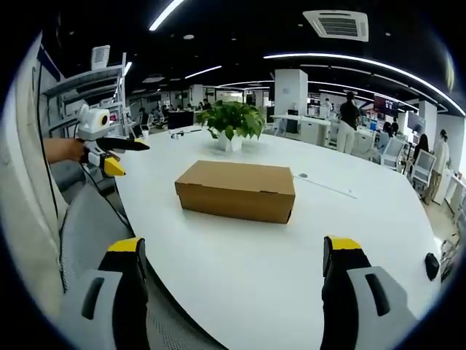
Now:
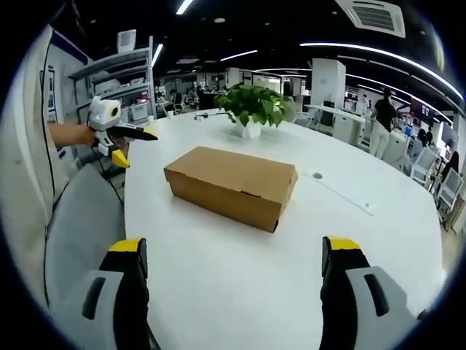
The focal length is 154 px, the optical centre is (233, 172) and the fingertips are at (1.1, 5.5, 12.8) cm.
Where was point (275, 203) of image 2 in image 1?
[290, 196]
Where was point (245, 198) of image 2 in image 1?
[260, 197]
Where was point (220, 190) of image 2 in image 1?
[237, 194]
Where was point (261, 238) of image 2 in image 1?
[275, 230]
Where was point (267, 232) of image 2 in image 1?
[281, 224]
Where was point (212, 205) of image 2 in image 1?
[223, 210]
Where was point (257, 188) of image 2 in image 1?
[269, 187]
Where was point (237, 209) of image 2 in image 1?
[250, 209]
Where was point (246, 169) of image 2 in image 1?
[253, 174]
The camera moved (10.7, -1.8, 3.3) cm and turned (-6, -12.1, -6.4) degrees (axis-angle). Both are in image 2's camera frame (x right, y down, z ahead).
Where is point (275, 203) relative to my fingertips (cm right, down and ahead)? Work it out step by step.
In image 1: (290, 196)
Lens distortion: small
Corrected for the turn = (290, 196) rotated by (6, 12.1, 6.4) degrees = (327, 190)
Shift in x = 327 - 275 = 52 px
Pixels from centre = 327 - 233 = 94 px
Depth = (focal length * move right - pixels from centre * move ahead) / shift = (154 * 10.7 - 94 * 3.3) / 52 = (1647.8 - 310.2) / 52 = 1337.6 / 52 = 25.7 cm
Right of the camera ~ 7.3 cm
Down from the camera ~ 5.4 cm
From the fingertips = (right, down, depth) - fingertips = (7.3, 5.4, 25.7) - (1.1, 5.5, 12.8) = (6.2, -0.1, 12.9) cm
Between the fingers? no
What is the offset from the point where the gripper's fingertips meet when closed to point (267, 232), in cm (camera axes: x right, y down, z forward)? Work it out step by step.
In image 1: (281, 224)
Lens distortion: small
Corrected for the turn = (281, 224) rotated by (6, 12.1, 6.4) degrees = (312, 217)
Shift in x = 312 - 267 = 45 px
Pixels from centre = 312 - 233 = 79 px
Depth = (focal length * move right - pixels from centre * move ahead) / shift = (154 * 10.7 - 79 * 3.3) / 45 = (1647.8 - 260.7) / 45 = 1387.1 / 45 = 30.8 cm
Right of the camera ~ 7.3 cm
Down from the camera ~ 13.1 cm
From the fingertips = (right, down, depth) - fingertips = (7.3, 13.1, 30.8) - (1.1, 5.5, 12.8) = (6.2, 7.6, 18.0) cm
Between the fingers? no
